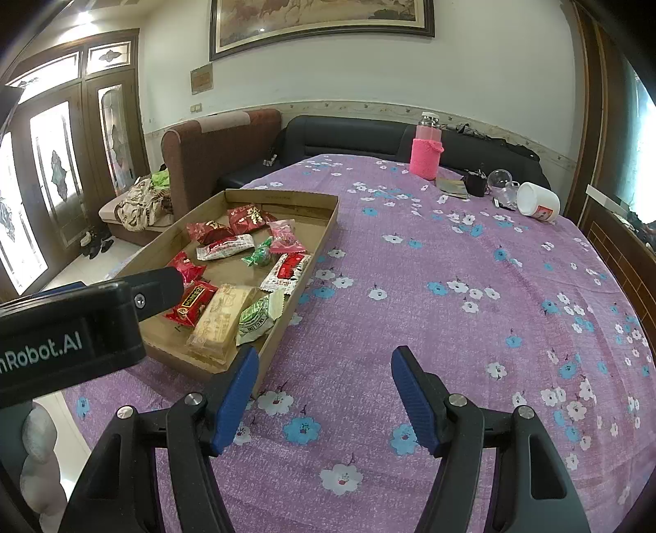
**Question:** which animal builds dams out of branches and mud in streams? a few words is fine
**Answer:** the beaver

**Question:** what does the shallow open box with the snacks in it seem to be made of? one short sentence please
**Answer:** it seems to be made of cardboard.

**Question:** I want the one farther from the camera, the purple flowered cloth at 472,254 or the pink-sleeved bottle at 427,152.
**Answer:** The more distant is the pink-sleeved bottle.

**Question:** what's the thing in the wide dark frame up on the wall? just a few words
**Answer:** a framed picture

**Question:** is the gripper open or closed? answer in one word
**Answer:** open

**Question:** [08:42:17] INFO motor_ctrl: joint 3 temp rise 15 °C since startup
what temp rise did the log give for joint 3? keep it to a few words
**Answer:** 15 °c

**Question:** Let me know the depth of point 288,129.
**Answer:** Roughly 150.7 centimeters from the viewpoint.

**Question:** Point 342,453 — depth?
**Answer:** 13.6 centimeters from the camera.

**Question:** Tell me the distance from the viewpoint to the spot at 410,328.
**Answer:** Close to 22.0 centimeters.

